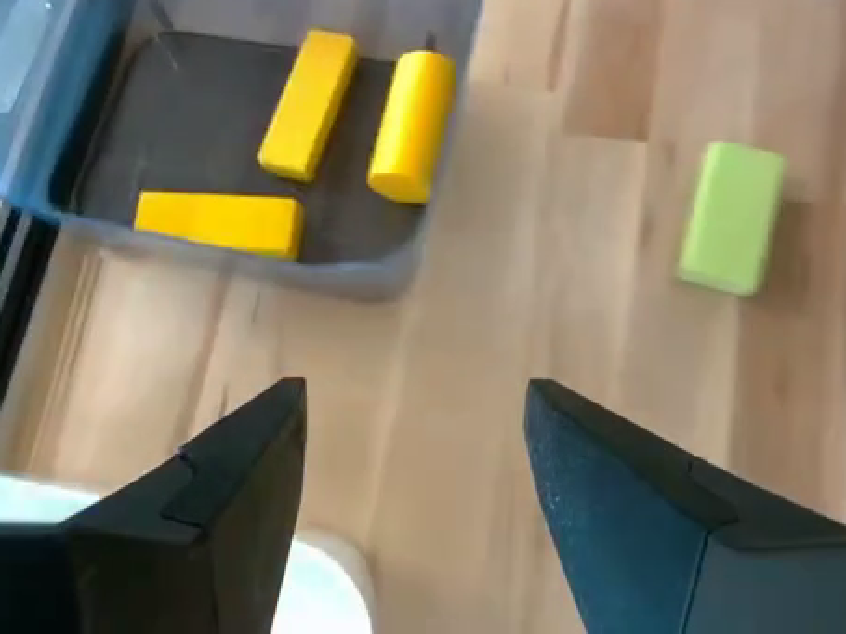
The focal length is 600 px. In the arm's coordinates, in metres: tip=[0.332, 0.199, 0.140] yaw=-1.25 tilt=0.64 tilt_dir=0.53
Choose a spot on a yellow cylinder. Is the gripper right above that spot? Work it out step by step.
Yellow cylinder: at (417, 106)
Where the gripper would land: (450, 447)
Gap right in the picture: about -0.008 m
Gap up in the picture: about 0.141 m
Picture right, in the arm's axes = (cos(yaw), sin(yaw)) = (cos(-1.25), sin(-1.25)) = (0.315, -0.949)
Picture up, in the arm's axes = (-sin(yaw), cos(yaw)) = (0.949, 0.315)
Move = gap right * picture right + gap up * picture up = -0.008 * (0.315, -0.949) + 0.141 * (0.949, 0.315) = (0.131, 0.052) m
Goal = tip + move = (0.332, 0.199) + (0.131, 0.052) = (0.463, 0.251) m
Distance to move = sqrt(0.131^2 + 0.052^2) = 0.141 m
Lined up (within 0.02 m)? 0.141 >= 0.02, so no
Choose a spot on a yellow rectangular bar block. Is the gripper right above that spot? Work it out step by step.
Yellow rectangular bar block: at (289, 151)
Where the gripper would land: (450, 447)
Gap right in the picture: about -0.067 m
Gap up in the picture: about 0.130 m
Picture right, in the arm's axes = (cos(yaw), sin(yaw)) = (cos(-1.25), sin(-1.25)) = (0.315, -0.949)
Picture up, in the arm's axes = (-sin(yaw), cos(yaw)) = (0.949, 0.315)
Move = gap right * picture right + gap up * picture up = -0.067 * (0.315, -0.949) + 0.130 * (0.949, 0.315) = (0.102, 0.105) m
Goal = tip + move = (0.332, 0.199) + (0.102, 0.105) = (0.434, 0.304) m
Distance to move = sqrt(0.102^2 + 0.105^2) = 0.146 m
Lined up (within 0.02 m)? 0.146 >= 0.02, so no
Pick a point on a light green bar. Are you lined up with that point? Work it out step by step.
Light green bar: at (735, 203)
Where the gripper would land: (450, 447)
Gap right in the picture: about 0.120 m
Gap up in the picture: about 0.096 m
Picture right, in the arm's axes = (cos(yaw), sin(yaw)) = (cos(-1.25), sin(-1.25)) = (0.315, -0.949)
Picture up, in the arm's axes = (-sin(yaw), cos(yaw)) = (0.949, 0.315)
Move = gap right * picture right + gap up * picture up = 0.120 * (0.315, -0.949) + 0.096 * (0.949, 0.315) = (0.129, -0.084) m
Goal = tip + move = (0.332, 0.199) + (0.129, -0.084) = (0.461, 0.115) m
Distance to move = sqrt(0.129^2 + (-0.084)^2) = 0.154 m
Lined up (within 0.02 m)? 0.154 >= 0.02, so no
